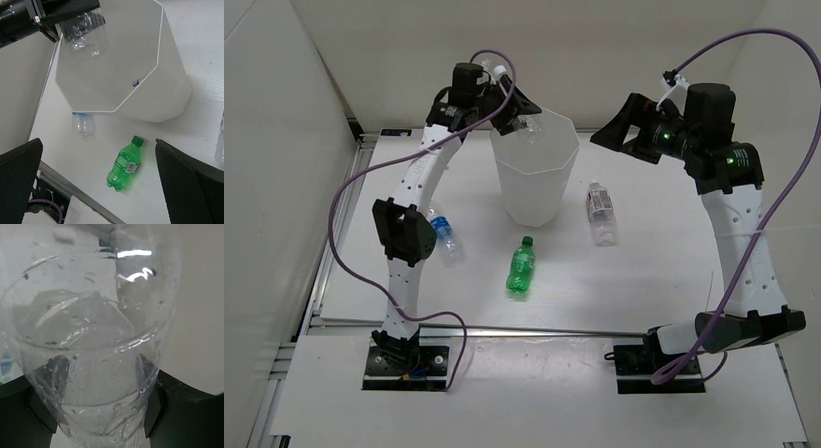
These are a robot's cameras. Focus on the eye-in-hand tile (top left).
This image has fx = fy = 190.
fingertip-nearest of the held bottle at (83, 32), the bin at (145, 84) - the bin
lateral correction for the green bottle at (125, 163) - right
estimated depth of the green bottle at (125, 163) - 51.3 cm
